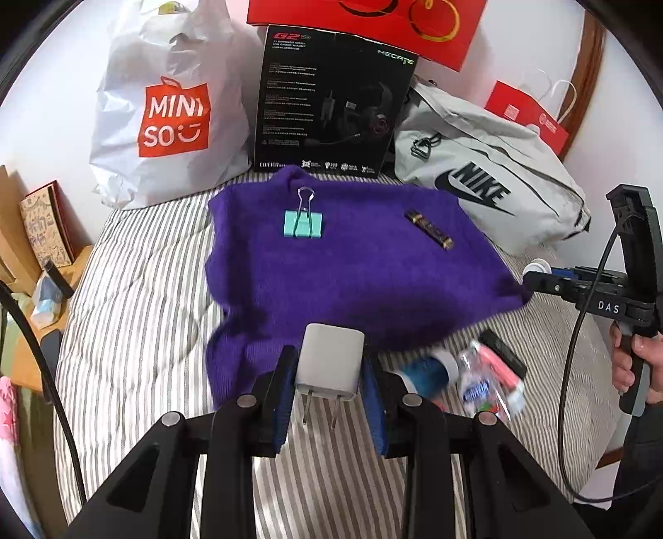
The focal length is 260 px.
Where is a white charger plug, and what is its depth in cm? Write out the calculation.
Pixel: (330, 358)
Edge pixels: (297, 371), (358, 381)
Size in the image = √((358 - 297)² + (381 - 371)²) = 62 px
Actual size ≈ 2.6 cm
Distance from the camera = focal length · actual size / size in the image = 260 · 2.6 / 62 = 10.9 cm
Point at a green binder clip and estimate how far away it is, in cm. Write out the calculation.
Pixel: (298, 225)
Edge pixels: (285, 211), (321, 213)
Size in the image = √((321 - 285)² + (213 - 211)²) = 36 px
Actual size ≈ 4.0 cm
Distance from the camera = focal length · actual size / size in the image = 260 · 4.0 / 36 = 28.9 cm
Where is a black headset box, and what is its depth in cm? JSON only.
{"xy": [332, 90], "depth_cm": 26.9}
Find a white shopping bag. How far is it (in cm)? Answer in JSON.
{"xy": [171, 126], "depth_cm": 19.2}
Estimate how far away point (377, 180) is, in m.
0.41
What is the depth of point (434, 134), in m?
0.34
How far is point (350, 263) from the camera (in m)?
0.27
